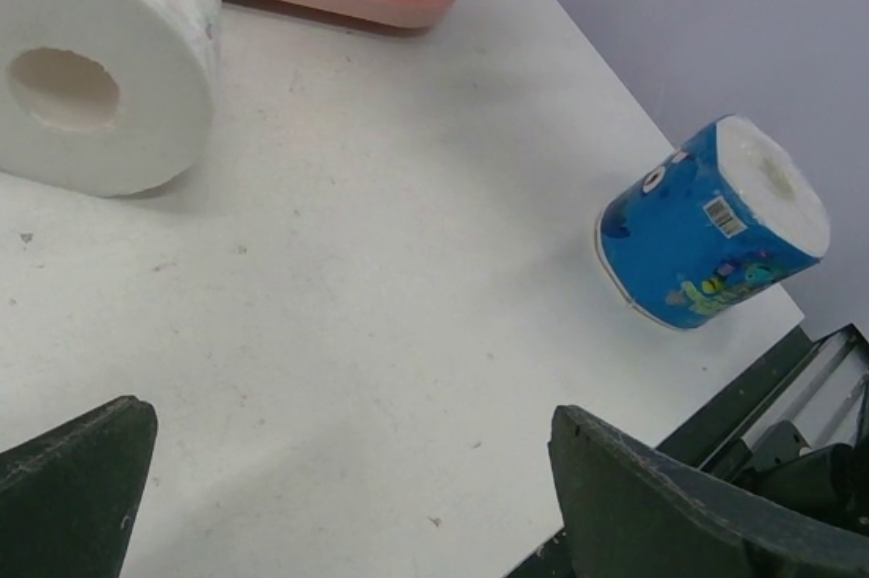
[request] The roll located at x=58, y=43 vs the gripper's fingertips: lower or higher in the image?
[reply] higher
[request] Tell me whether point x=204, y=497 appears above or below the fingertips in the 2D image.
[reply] below
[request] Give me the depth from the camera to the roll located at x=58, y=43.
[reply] 23.4cm
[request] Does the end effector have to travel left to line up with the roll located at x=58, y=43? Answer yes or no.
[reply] yes
